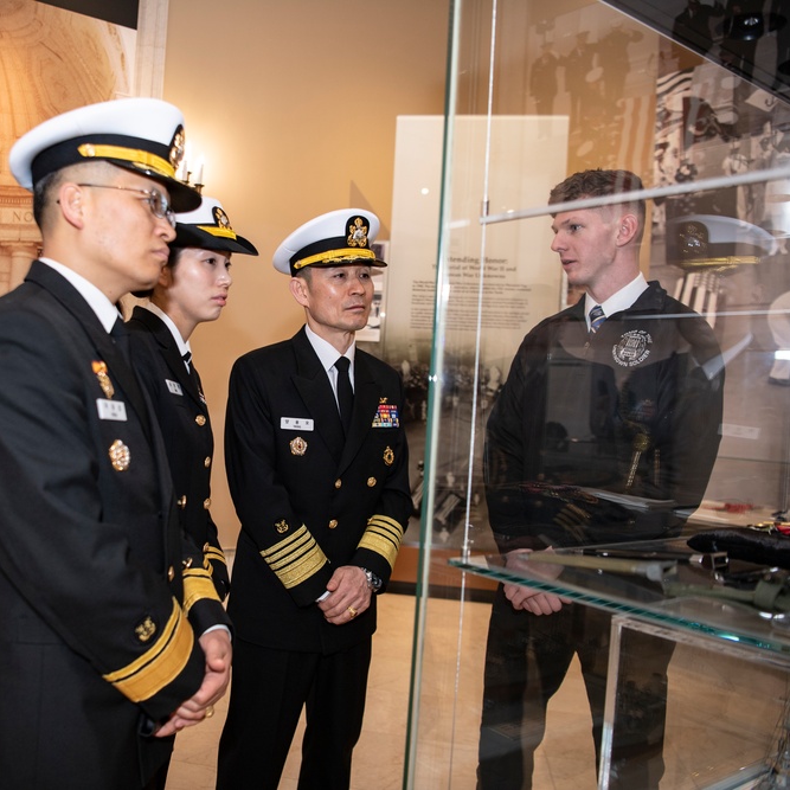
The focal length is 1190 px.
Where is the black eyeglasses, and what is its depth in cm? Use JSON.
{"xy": [149, 198], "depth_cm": 188.9}
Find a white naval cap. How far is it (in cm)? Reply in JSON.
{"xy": [110, 143], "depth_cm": 186.2}
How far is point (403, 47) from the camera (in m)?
5.857
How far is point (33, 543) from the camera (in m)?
1.659
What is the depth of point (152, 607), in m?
1.719
